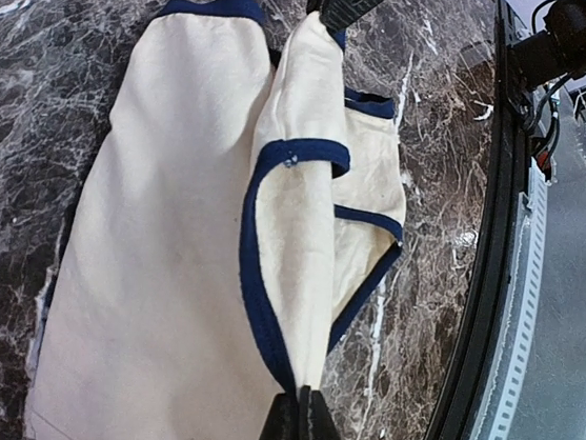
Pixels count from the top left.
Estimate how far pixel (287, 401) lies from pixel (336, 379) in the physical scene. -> The 3D distance between pixel (336, 379) and pixel (287, 401) comes to 10.2 cm.
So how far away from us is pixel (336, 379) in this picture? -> The distance from the camera to pixel (336, 379) comes out to 17.7 cm.
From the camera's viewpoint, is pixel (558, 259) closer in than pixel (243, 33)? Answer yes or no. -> no
